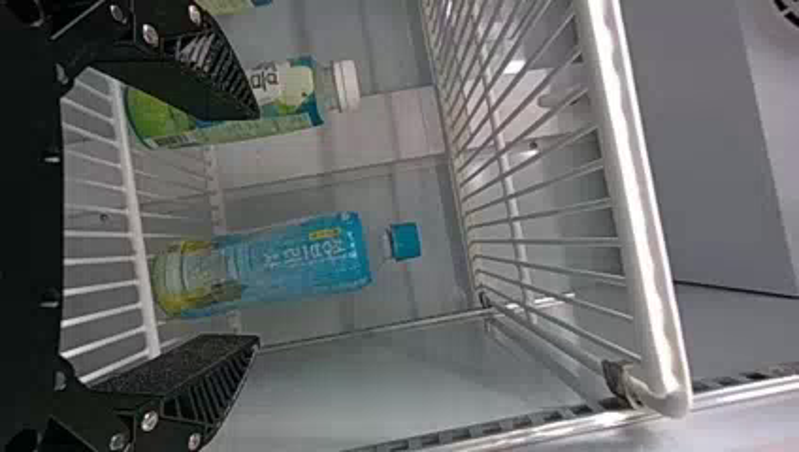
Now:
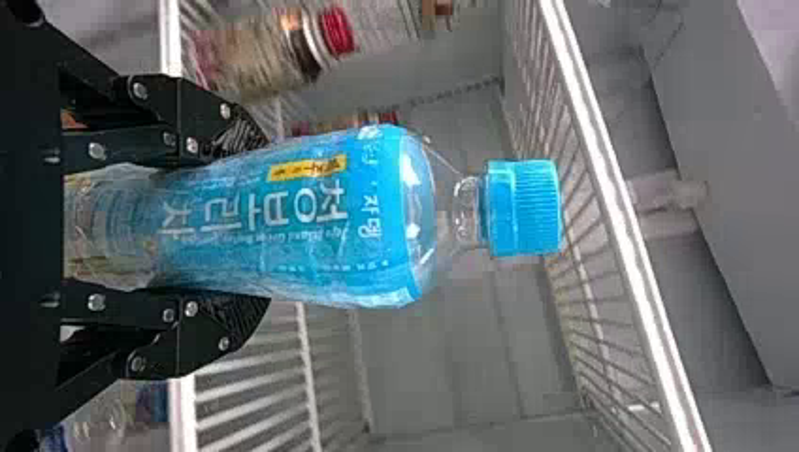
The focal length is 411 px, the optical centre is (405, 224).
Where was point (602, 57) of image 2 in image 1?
out of view
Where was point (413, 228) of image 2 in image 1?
moved
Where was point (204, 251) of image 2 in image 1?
moved
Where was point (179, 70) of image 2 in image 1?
out of view
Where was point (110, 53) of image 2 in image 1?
out of view
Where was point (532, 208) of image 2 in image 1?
moved
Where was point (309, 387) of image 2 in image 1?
[144, 281]
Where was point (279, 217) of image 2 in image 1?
moved
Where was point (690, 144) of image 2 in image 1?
hidden
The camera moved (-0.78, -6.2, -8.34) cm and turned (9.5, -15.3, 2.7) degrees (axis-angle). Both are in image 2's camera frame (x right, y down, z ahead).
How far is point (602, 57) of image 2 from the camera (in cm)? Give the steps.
Same point in image 1: out of view, so can't triangulate
Depth: about 58.4 cm
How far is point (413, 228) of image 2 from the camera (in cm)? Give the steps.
Same point in image 1: it moved, so can't triangulate
Depth: about 12.0 cm
